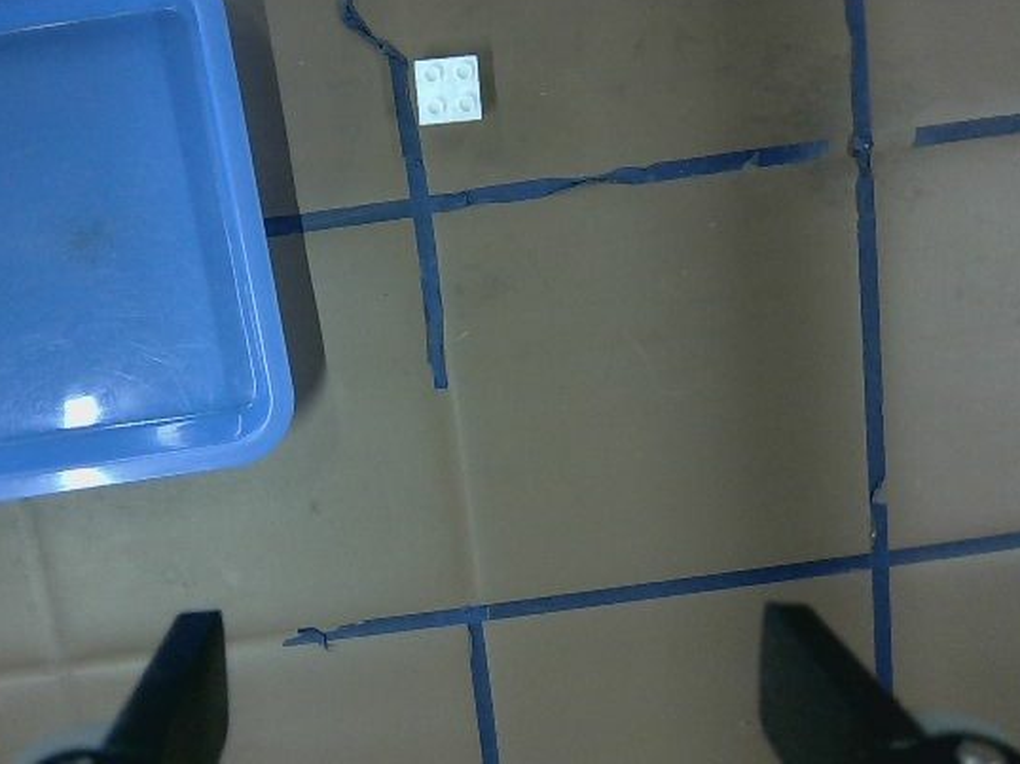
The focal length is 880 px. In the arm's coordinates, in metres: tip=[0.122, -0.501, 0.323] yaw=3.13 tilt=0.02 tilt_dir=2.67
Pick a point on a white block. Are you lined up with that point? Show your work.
White block: pixel (446, 82)
Spot straight below the gripper: (441, 351)
Offset right in the picture ≈ 0.005 m
Offset up in the picture ≈ 0.141 m
Picture right, in the arm's axes = (cos(yaw), sin(yaw)) = (cos(3.13), sin(3.13)) = (-1.000, 0.012)
Picture up, in the arm's axes = (-sin(yaw), cos(yaw)) = (-0.012, -1.000)
Move = offset right * picture right + offset up * picture up = 0.005 * (-1.000, 0.012) + 0.141 * (-0.012, -1.000) = (-0.007, -0.141) m
Target = tip + move = (0.122, -0.501) + (-0.007, -0.141) = (0.115, -0.642) m
Distance to move = sqrt((-0.007)^2 + (-0.141)^2) = 0.141 m
Lined up (within 0.02 m)? 0.141 >= 0.02, so no
